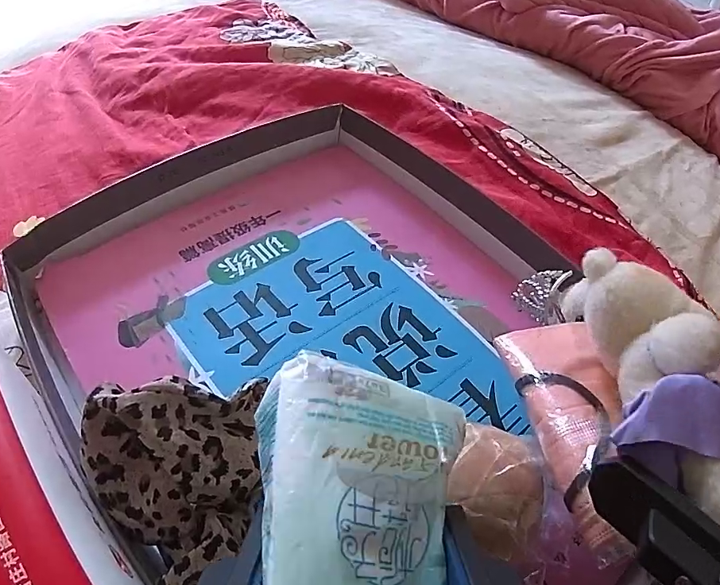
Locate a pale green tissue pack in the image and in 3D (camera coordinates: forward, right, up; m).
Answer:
(361, 522), at (0.087, 0.000, -0.044)

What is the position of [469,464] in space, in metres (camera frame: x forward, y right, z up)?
(0.140, 0.034, -0.052)

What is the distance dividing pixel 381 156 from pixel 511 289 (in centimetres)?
11.6

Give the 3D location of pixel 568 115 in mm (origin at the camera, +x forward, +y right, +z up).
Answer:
(428, 199, 182)

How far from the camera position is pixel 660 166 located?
0.403 metres

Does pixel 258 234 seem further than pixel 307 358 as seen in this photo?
Yes

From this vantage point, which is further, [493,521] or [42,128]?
[42,128]

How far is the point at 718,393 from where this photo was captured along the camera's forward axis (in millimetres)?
99

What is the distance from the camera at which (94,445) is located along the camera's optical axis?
12.1 cm

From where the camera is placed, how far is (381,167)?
0.990 ft

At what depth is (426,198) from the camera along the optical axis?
285 mm

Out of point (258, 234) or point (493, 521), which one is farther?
point (258, 234)

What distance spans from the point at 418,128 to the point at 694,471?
0.982ft

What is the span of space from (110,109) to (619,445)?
1.354 feet

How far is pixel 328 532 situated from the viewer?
8.4 cm

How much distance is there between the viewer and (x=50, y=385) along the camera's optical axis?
0.162m

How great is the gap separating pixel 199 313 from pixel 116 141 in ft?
0.591

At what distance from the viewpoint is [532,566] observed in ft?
0.510

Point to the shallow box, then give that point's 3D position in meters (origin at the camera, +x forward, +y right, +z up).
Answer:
(178,172), at (0.256, -0.100, 0.070)
